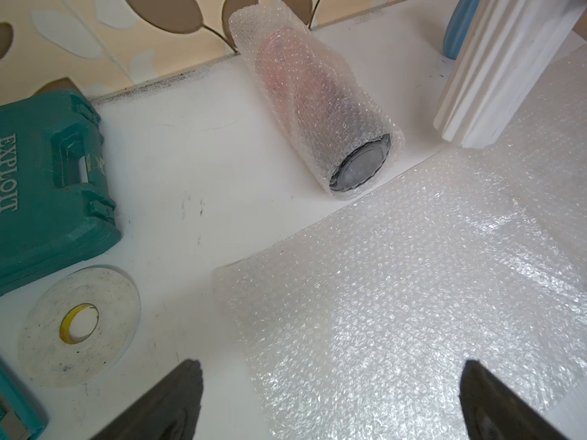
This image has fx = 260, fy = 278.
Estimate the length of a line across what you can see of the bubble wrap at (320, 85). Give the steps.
Actual size ≈ 12.1 cm
Edge pixels: (276, 120), (347, 64)
Size in the image = √((347 - 276)² + (120 - 64)²) = 90 px
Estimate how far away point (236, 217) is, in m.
0.359
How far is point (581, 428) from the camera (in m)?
0.269
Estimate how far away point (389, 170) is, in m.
0.384
